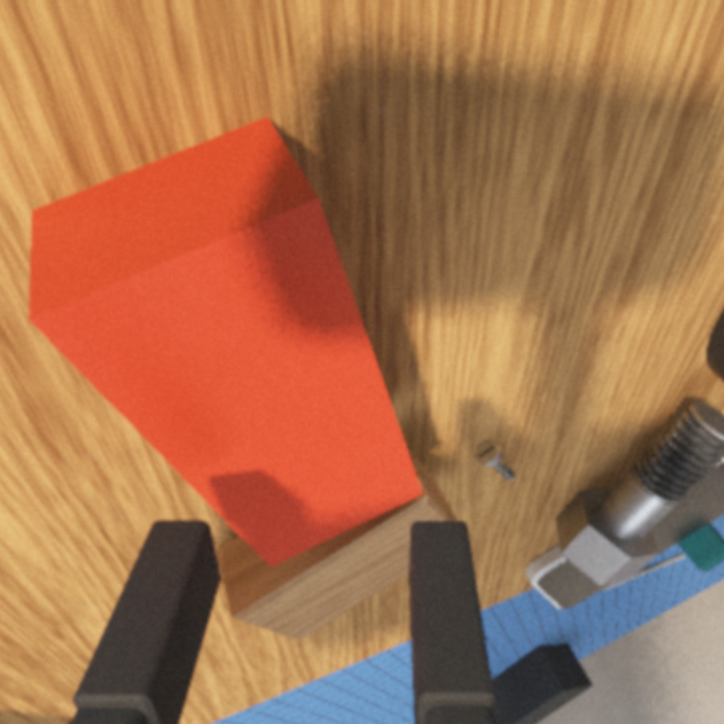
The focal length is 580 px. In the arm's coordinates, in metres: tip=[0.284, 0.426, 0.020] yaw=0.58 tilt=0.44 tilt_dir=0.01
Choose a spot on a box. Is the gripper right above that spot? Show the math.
Box: at (537, 686)
Spot straight below the gripper: (277, 443)
Error right in the picture ≈ 0.126 m
Error up in the picture ≈ -0.312 m
Picture right, in the arm's axes = (cos(yaw), sin(yaw)) = (cos(0.58), sin(0.58)) = (0.836, 0.548)
Picture up, in the arm's axes = (-sin(yaw), cos(yaw)) = (-0.548, 0.836)
Move = error right × picture right + error up × picture up = 0.126 × (0.836, 0.548) + (-0.312) × (-0.548, 0.836) = (0.276, -0.192) m
Target = tip + move = (0.284, 0.426) + (0.276, -0.192) = (0.560, 0.234) m
Length of the move = √(0.276² + (-0.192)²) = 0.336 m
Lined up (within 0.02 m)? 0.336 ≥ 0.02, so no
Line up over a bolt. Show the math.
Bolt: at (491, 457)
Spot straight below the gripper: (277, 443)
Error right in the picture ≈ 0.062 m
Error up in the picture ≈ -0.059 m
Picture right, in the arm's axes = (cos(yaw), sin(yaw)) = (cos(0.58), sin(0.58)) = (0.836, 0.548)
Picture up, in the arm's axes = (-sin(yaw), cos(yaw)) = (-0.548, 0.836)
Move = error right × picture right + error up × picture up = 0.062 × (0.836, 0.548) + (-0.059) × (-0.548, 0.836) = (0.084, -0.015) m
Target = tip + move = (0.284, 0.426) + (0.084, -0.015) = (0.368, 0.411) m
Length of the move = √(0.084² + (-0.015)²) = 0.085 m
Lined up before the move (within 0.02 m)? 0.085 ≥ 0.02, so no
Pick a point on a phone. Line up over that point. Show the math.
Phone: at (718, 493)
Spot straight below the gripper: (277, 443)
Error right in the picture ≈ 0.196 m
Error up in the picture ≈ -0.151 m
Picture right, in the arm's axes = (cos(yaw), sin(yaw)) = (cos(0.58), sin(0.58)) = (0.836, 0.548)
Picture up, in the arm's axes = (-sin(yaw), cos(yaw)) = (-0.548, 0.836)
Move = error right × picture right + error up × picture up = 0.196 × (0.836, 0.548) + (-0.151) × (-0.548, 0.836) = (0.247, -0.019) m
Target = tip + move = (0.284, 0.426) + (0.247, -0.019) = (0.531, 0.407) m
Length of the move = √(0.247² + (-0.019)²) = 0.248 m
Lined up before the move (within 0.02 m)? 0.248 ≥ 0.02, so no
